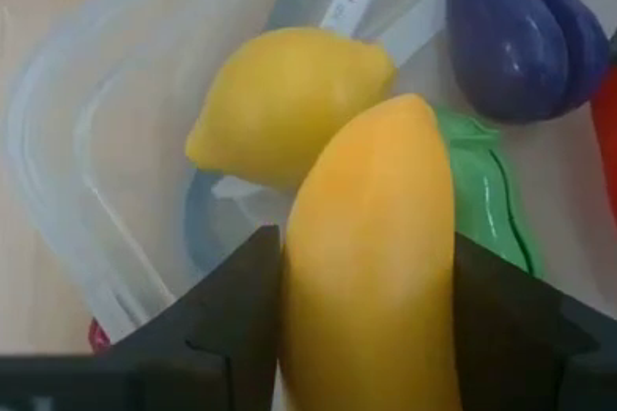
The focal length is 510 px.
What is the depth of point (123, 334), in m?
0.18
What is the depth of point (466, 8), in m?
0.14
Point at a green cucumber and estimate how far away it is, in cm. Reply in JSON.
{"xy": [488, 199], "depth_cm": 12.1}
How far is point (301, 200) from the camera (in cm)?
9.7
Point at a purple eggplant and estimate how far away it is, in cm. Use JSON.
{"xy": [523, 8], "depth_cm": 13.2}
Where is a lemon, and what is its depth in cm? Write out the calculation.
Pixel: (287, 99)
Opposite edges: (216, 171), (346, 37)
Apparent size = √((346 − 216)² + (171 − 37)²) = 187 px
True size ≈ 5.3 cm
Distance = focal length × true size ÷ apparent size = 510 × 5.3 ÷ 187 = 14.5 cm
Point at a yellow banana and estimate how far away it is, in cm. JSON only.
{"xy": [370, 270], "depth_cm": 8.2}
